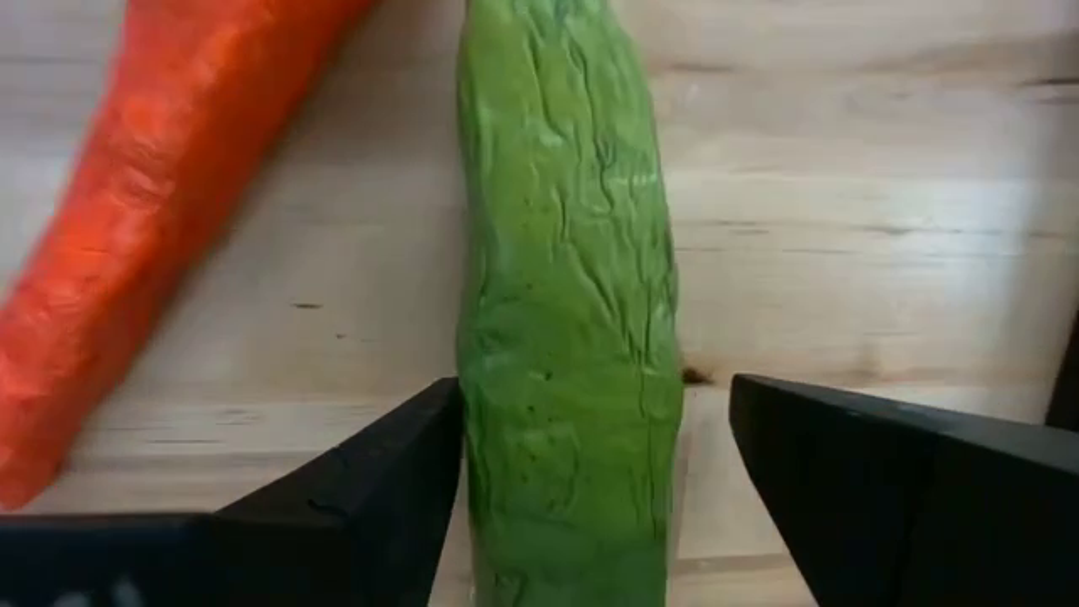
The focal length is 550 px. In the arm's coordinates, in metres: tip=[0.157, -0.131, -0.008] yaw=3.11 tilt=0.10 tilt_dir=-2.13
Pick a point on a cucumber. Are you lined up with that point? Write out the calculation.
Cucumber: at (574, 304)
Spot straight below the gripper: (603, 399)
Gap right in the picture ~ -0.008 m
Gap up in the picture ~ 0.025 m
Picture right, in the arm's axes = (cos(yaw), sin(yaw)) = (cos(3.11), sin(3.11)) = (-1.000, 0.032)
Picture up, in the arm's axes = (-sin(yaw), cos(yaw)) = (-0.032, -1.000)
Move = gap right * picture right + gap up * picture up = -0.008 * (-1.000, 0.032) + 0.025 * (-0.032, -1.000) = (0.007, -0.025) m
Goal = tip + move = (0.157, -0.131) + (0.007, -0.025) = (0.164, -0.156) m
Length of the move = sqrt(0.007**2 + (-0.025)**2) = 0.026 m
Lined up (within 0.02 m)? 0.026 >= 0.02, so no
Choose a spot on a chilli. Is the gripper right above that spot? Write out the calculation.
Chilli: at (152, 253)
Spot straight below the gripper: (603, 399)
Gap right in the picture ~ -0.075 m
Gap up in the picture ~ 0.032 m
Picture right, in the arm's axes = (cos(yaw), sin(yaw)) = (cos(3.11), sin(3.11)) = (-1.000, 0.032)
Picture up, in the arm's axes = (-sin(yaw), cos(yaw)) = (-0.032, -1.000)
Move = gap right * picture right + gap up * picture up = -0.075 * (-1.000, 0.032) + 0.032 * (-0.032, -1.000) = (0.074, -0.034) m
Goal = tip + move = (0.157, -0.131) + (0.074, -0.034) = (0.231, -0.165) m
Length of the move = sqrt(0.074**2 + (-0.034)**2) = 0.081 m
Lined up (within 0.02 m)? 0.081 >= 0.02, so no
